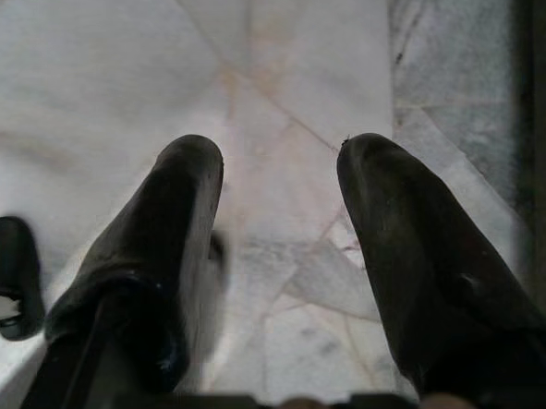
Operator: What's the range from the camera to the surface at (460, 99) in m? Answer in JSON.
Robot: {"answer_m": 0.692}
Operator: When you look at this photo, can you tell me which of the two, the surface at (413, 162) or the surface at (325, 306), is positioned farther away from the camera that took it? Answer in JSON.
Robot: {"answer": "surface at (325, 306)"}
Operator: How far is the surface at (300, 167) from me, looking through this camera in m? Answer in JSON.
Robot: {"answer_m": 0.654}
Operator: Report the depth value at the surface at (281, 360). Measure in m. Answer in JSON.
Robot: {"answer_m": 0.664}
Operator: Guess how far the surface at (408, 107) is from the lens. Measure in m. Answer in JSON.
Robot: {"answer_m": 0.679}
